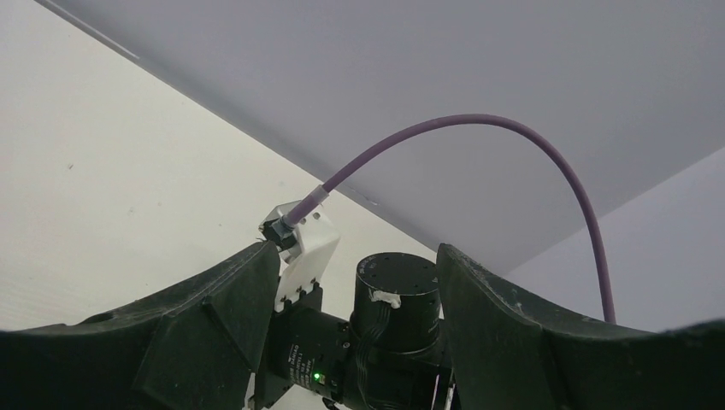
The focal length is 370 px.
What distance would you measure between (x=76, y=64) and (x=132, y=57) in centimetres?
10.9

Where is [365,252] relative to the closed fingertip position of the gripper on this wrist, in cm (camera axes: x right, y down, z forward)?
(0.1, 6.2, 53.0)

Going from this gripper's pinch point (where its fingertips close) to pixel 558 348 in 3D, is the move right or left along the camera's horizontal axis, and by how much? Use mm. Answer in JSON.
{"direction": "right", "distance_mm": 32}

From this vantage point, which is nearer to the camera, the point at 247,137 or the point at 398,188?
the point at 247,137

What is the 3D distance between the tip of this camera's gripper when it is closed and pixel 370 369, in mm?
121

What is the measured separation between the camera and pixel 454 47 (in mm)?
619

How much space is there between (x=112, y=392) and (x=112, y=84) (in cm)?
56.0

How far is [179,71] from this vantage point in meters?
0.610

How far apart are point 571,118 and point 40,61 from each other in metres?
0.839

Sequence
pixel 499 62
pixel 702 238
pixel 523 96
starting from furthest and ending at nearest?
pixel 702 238, pixel 523 96, pixel 499 62

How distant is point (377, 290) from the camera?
214 millimetres

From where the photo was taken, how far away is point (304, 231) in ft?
0.884

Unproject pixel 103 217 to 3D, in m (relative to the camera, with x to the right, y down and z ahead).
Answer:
(-0.269, 0.008, 0.374)

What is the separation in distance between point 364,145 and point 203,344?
26.22 inches

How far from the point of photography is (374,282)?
0.722 feet

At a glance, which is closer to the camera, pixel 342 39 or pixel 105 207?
pixel 105 207

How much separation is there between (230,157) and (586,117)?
66.9 centimetres

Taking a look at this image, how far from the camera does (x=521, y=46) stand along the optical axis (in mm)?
626

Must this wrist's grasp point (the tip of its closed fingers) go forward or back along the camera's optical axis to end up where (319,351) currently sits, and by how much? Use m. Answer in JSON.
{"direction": "forward", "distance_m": 0.112}

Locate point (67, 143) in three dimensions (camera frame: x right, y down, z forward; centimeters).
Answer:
(-32.2, -7.0, 39.3)

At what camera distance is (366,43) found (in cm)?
60.4

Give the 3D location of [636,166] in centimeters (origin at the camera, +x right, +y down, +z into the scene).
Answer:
(59.9, -9.6, 81.8)

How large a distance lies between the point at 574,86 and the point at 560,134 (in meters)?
0.102

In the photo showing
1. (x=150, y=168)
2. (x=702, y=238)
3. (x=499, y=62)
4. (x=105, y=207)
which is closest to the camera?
(x=105, y=207)

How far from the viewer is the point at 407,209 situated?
2.805 feet

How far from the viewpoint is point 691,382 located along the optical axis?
34 mm
